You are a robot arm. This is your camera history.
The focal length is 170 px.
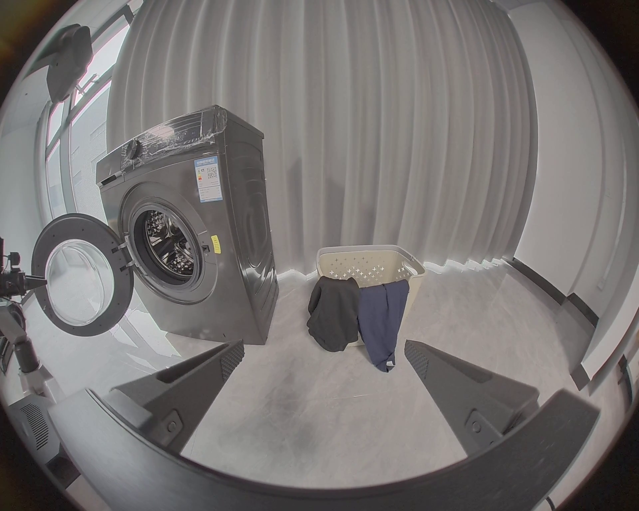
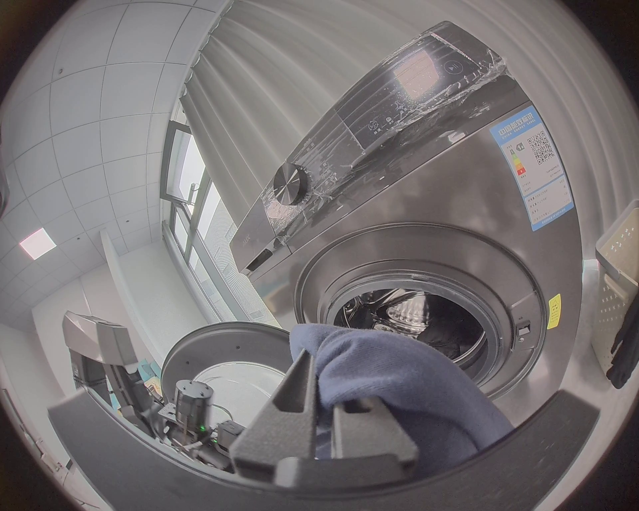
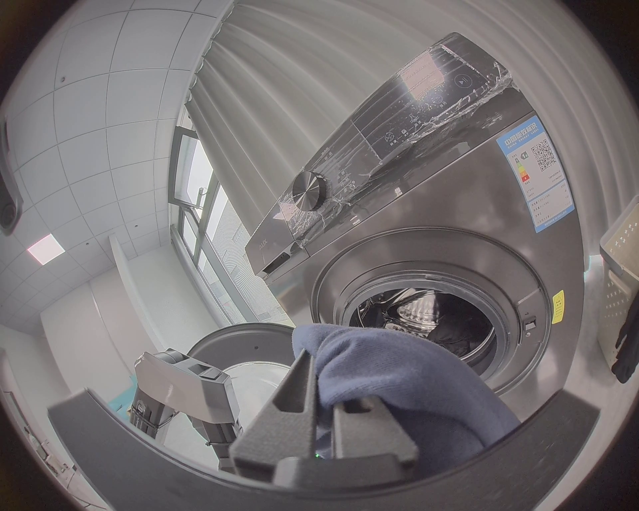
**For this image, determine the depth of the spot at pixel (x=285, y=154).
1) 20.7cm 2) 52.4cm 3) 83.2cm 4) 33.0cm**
3

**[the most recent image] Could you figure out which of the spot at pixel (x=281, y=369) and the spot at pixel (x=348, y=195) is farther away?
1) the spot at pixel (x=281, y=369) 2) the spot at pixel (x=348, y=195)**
1

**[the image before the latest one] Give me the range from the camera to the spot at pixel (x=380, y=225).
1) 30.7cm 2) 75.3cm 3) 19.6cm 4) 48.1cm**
3

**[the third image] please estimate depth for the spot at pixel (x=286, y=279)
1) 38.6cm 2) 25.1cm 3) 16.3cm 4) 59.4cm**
1

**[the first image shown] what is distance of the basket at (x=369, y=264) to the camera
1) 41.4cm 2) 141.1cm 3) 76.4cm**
3

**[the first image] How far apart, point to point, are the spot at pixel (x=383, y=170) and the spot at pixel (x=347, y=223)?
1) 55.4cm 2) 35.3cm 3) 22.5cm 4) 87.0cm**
2

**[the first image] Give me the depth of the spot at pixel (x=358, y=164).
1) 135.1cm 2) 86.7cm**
2

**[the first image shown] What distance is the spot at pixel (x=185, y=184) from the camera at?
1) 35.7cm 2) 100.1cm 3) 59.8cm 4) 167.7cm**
1

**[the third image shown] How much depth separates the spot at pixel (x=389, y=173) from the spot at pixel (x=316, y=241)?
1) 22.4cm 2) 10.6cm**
2

